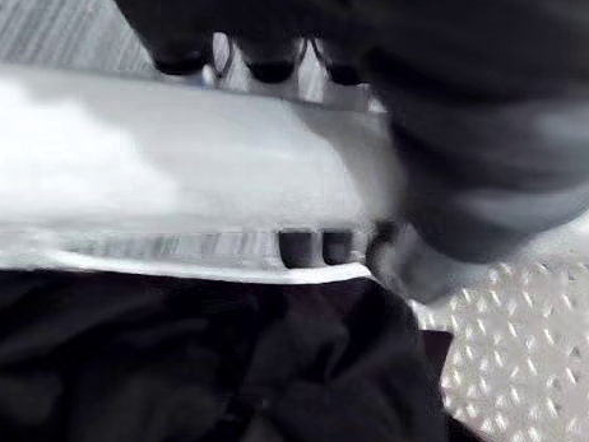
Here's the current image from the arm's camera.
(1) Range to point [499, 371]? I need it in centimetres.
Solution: 18.1
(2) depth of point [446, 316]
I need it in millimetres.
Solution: 207
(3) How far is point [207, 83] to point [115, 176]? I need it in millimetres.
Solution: 51
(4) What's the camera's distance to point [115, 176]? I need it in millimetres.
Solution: 65
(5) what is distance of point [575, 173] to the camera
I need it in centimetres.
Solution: 4.9
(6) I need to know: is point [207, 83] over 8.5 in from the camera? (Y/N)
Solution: N
